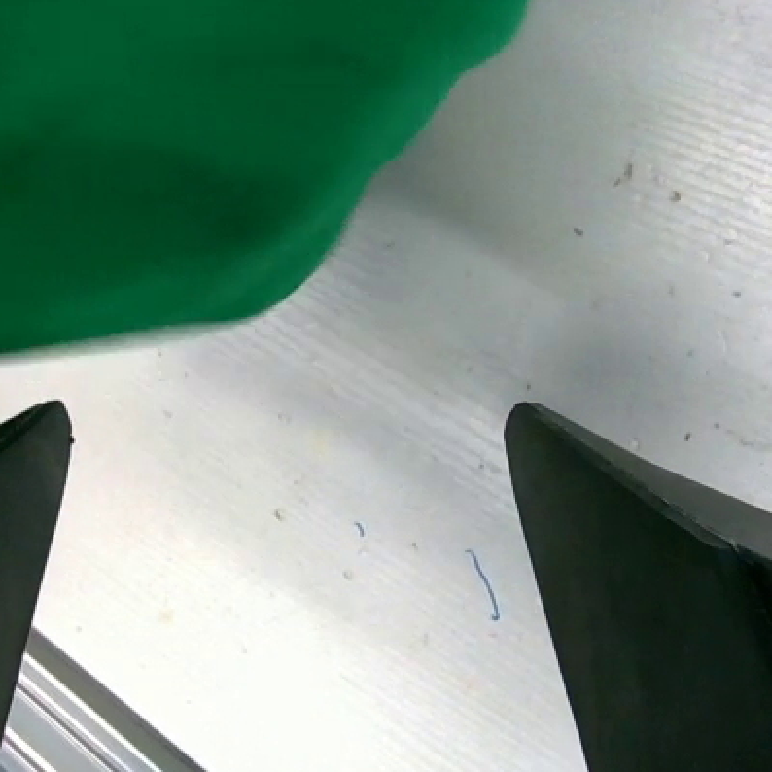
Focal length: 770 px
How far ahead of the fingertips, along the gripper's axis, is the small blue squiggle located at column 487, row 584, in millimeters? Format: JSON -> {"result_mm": 12}
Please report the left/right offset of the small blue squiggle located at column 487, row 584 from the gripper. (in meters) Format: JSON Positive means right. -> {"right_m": 0.064}
